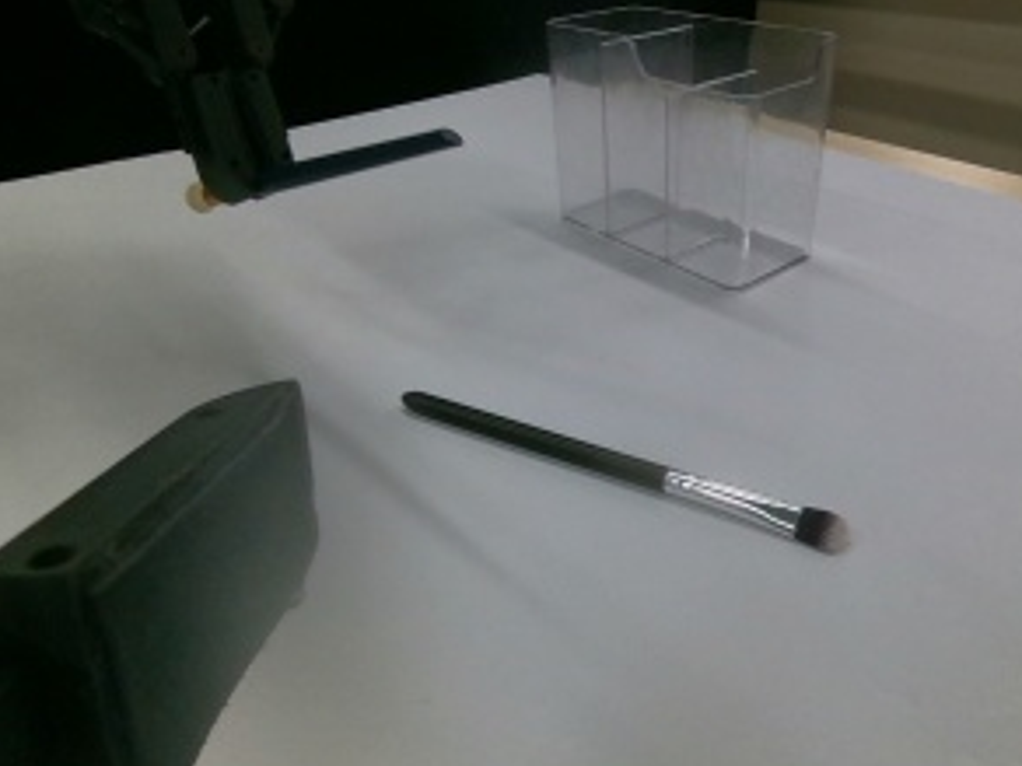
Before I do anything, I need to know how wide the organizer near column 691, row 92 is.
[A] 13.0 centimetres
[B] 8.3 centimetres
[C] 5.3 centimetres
A

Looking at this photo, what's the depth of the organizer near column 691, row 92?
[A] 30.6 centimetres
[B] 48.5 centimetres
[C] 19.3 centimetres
A

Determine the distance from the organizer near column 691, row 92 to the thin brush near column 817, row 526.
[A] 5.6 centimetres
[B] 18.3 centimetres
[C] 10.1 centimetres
B

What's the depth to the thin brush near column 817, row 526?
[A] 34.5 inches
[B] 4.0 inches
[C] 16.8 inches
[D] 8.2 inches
D

